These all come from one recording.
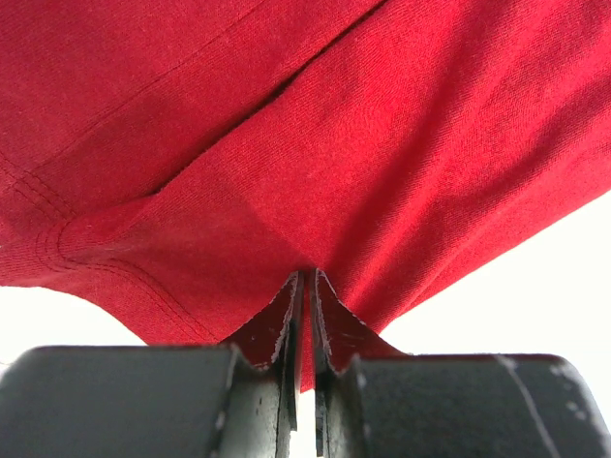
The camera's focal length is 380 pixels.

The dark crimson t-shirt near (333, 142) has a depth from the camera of 0.118 m.
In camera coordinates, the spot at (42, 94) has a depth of 0.106 m.
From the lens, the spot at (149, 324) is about 0.147 m away.
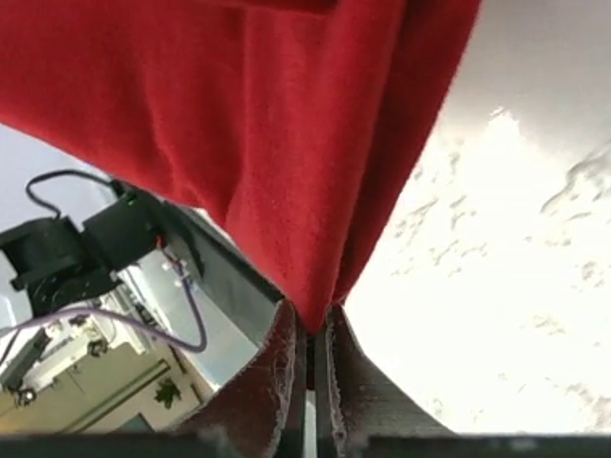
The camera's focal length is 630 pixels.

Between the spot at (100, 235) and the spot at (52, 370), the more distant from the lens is the spot at (52, 370).
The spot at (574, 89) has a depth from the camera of 0.148 m.
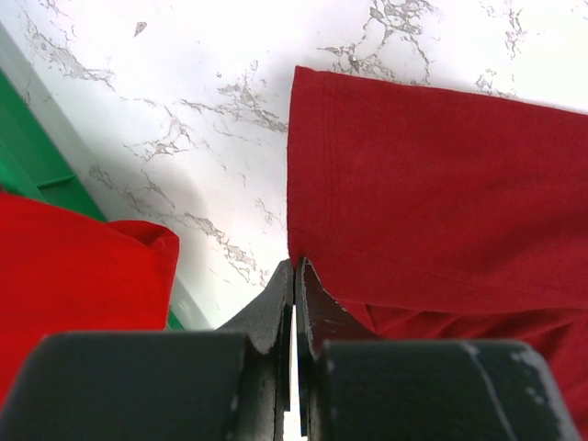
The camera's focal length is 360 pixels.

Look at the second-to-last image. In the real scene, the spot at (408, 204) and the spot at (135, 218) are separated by 0.445 m, point to point.
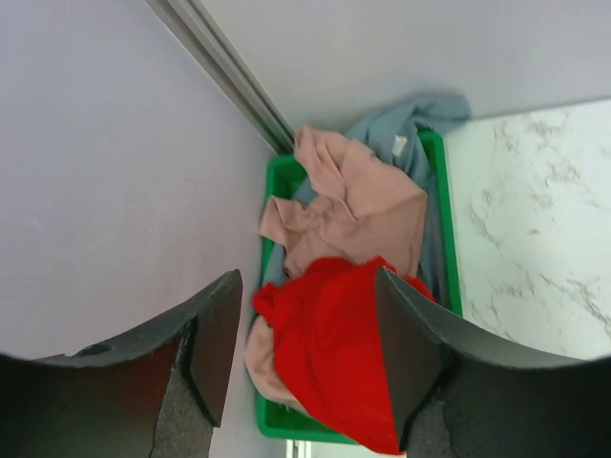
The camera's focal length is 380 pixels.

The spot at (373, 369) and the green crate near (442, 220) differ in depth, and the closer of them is the spot at (373, 369).
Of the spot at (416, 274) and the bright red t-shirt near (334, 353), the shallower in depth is the bright red t-shirt near (334, 353).
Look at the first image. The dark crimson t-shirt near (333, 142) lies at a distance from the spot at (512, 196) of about 0.069 m.
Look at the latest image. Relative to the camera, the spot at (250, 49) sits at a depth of 0.421 m.
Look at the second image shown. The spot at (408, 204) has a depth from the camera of 0.241 m.
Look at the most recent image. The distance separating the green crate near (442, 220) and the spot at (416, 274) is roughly 0.077 m.
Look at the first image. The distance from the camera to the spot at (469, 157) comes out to 0.133 m.
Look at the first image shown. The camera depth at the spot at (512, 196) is 0.135 m.
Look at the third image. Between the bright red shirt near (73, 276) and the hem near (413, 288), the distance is 0.207 m.
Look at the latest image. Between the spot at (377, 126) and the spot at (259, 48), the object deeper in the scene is the spot at (377, 126).
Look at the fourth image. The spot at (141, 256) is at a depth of 0.306 m.
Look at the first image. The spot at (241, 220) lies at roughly 0.127 m from the camera.
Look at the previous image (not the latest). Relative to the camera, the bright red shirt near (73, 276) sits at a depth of 0.207 m.
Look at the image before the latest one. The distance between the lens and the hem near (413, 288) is 0.232 m.
